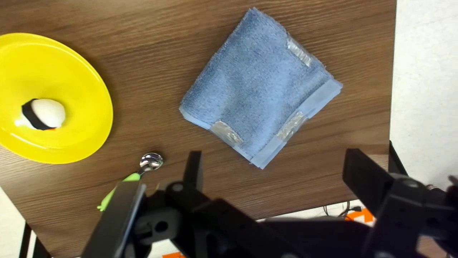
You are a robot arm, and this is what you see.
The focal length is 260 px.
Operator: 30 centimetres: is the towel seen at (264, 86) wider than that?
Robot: No
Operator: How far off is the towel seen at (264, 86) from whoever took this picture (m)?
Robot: Roughly 0.353 metres
